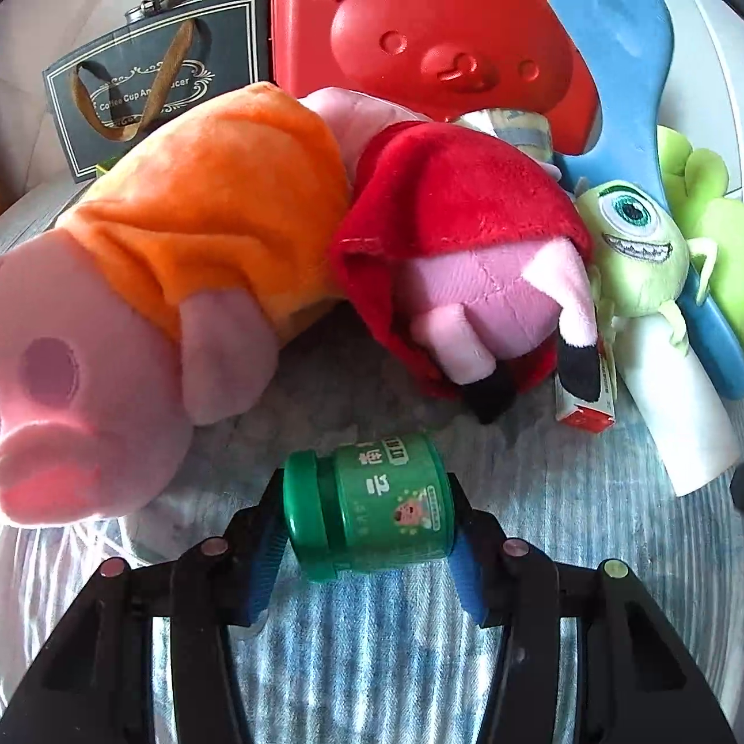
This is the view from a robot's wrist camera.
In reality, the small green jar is 0.043m wide.
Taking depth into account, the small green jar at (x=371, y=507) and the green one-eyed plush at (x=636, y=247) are 0.136m apart.
